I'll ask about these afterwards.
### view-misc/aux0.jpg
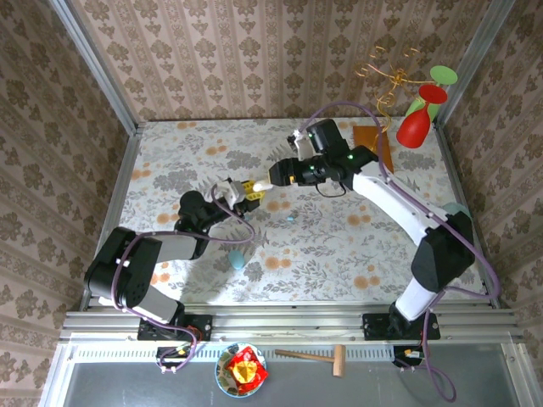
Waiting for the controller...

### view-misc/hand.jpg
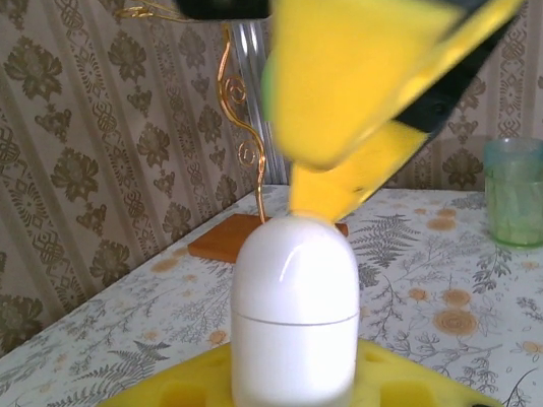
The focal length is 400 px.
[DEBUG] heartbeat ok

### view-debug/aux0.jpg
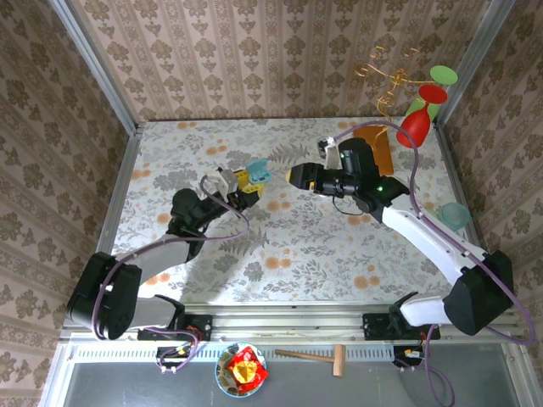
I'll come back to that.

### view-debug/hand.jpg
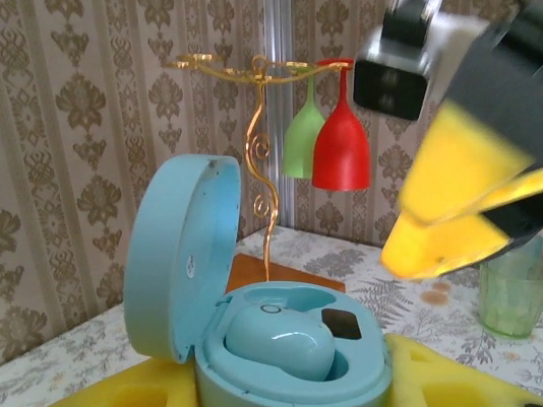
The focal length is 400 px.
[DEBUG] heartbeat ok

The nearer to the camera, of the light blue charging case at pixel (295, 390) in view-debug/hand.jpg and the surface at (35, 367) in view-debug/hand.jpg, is the light blue charging case at pixel (295, 390) in view-debug/hand.jpg.
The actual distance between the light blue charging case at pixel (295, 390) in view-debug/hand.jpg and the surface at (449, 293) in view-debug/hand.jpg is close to 0.61 m.
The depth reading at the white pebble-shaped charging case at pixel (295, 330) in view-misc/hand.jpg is 0.06 m.
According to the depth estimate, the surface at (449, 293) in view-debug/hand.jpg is 0.60 m from the camera.
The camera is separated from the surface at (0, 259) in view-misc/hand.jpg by 0.47 m.
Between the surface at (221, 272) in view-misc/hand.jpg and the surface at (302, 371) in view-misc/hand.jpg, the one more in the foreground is the surface at (302, 371) in view-misc/hand.jpg.
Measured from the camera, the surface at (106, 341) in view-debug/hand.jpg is 0.51 m away.
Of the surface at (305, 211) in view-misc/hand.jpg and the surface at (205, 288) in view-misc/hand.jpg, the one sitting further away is the surface at (205, 288) in view-misc/hand.jpg.
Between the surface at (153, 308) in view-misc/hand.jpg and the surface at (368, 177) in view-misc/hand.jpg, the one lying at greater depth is the surface at (153, 308) in view-misc/hand.jpg.
